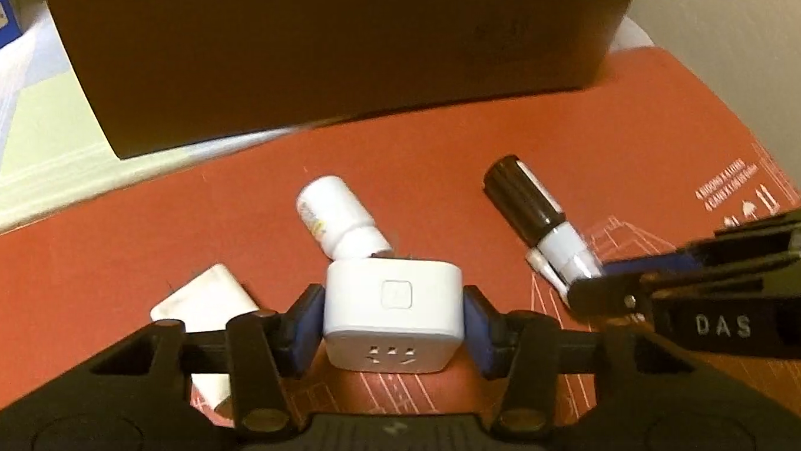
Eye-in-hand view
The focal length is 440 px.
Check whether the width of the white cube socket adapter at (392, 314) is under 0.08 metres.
yes
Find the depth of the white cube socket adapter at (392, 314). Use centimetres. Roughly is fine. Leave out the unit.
12
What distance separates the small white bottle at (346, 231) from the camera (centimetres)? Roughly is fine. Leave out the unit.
19
